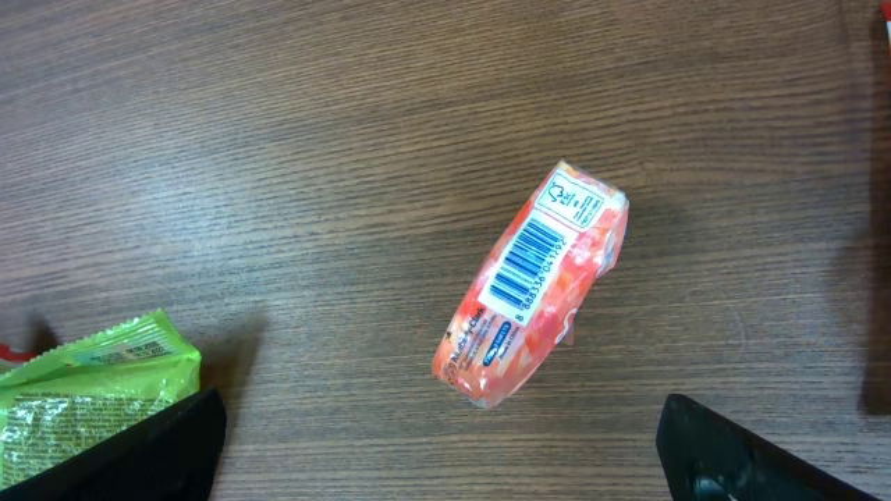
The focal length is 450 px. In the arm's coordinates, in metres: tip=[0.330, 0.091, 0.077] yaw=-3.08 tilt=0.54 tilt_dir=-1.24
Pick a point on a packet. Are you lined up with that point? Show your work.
Packet: pixel (558, 245)
Going straight down, the gripper lands at: (460, 382)
Gap right in the image ≈ 0.027 m
Gap up in the image ≈ 0.038 m
Image right, in the arm's axes = (cos(yaw), sin(yaw)) = (cos(-3.08), sin(-3.08)) = (-0.998, -0.062)
Image up, in the arm's axes = (-sin(yaw), cos(yaw)) = (0.062, -0.998)
Move = gap right × image right + gap up × image up = 0.027 × (-0.998, -0.062) + 0.038 × (0.062, -0.998) = (-0.025, -0.040) m
New position = tip + move = (0.330, 0.091) + (-0.025, -0.040) = (0.305, 0.051) m
Distance to move = √((-0.025)² + (-0.040)²) = 0.047 m
Lined up (within 0.02 m)? 0.047 ≥ 0.02, so no
